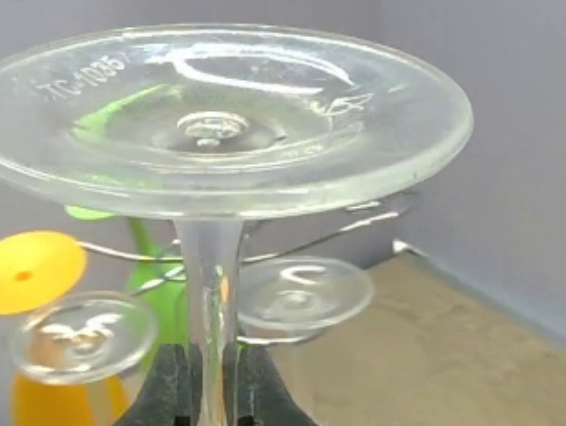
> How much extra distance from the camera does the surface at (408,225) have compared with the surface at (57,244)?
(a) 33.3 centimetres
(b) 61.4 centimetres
(b) 61.4 centimetres
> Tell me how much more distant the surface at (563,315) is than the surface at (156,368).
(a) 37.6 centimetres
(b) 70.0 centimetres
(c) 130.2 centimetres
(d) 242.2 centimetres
(b) 70.0 centimetres
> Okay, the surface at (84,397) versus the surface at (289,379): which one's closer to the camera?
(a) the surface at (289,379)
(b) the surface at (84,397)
(b) the surface at (84,397)
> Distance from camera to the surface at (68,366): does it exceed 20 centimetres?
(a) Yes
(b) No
(a) Yes
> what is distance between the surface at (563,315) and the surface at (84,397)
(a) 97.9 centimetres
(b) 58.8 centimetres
(b) 58.8 centimetres
